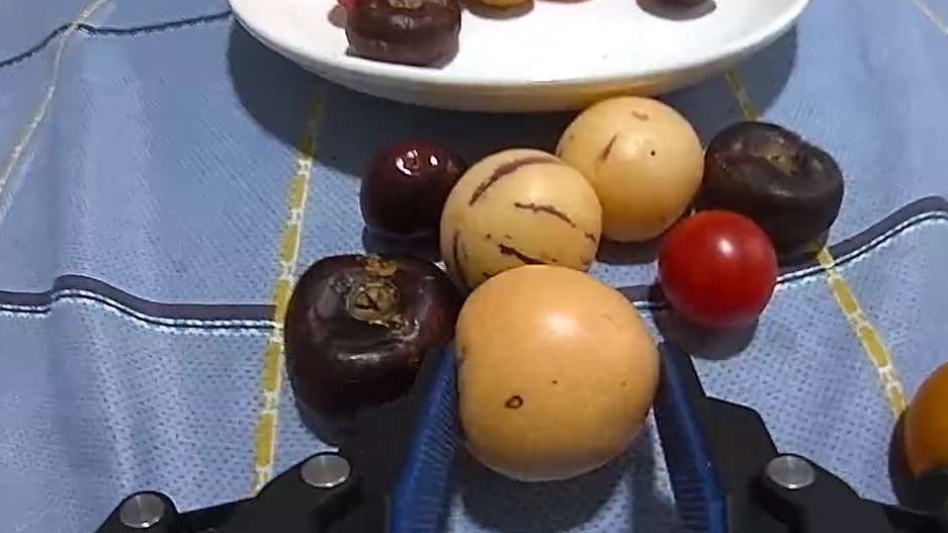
Applying a synthetic depth-of-field filter focused right near the lens, which would lose less detail, the large tan round fruit @ (555,354) or the dark brown fruit @ (764,171)?
=> the large tan round fruit
If the camera photo were rotated 180 degrees, which side of the large tan round fruit @ (555,354) would the dark brown fruit @ (764,171) appear on: right or left?
=> left
If the large tan round fruit @ (555,354) gets picked up only if it is not farther from the camera than the dark brown fruit @ (764,171), does the large tan round fruit @ (555,354) get picked up?
=> yes
To put a marker next to the large tan round fruit @ (555,354) on the side farthest from the dark brown fruit @ (764,171), should it go on the right or left of the large tan round fruit @ (555,354) in the photo?
=> left
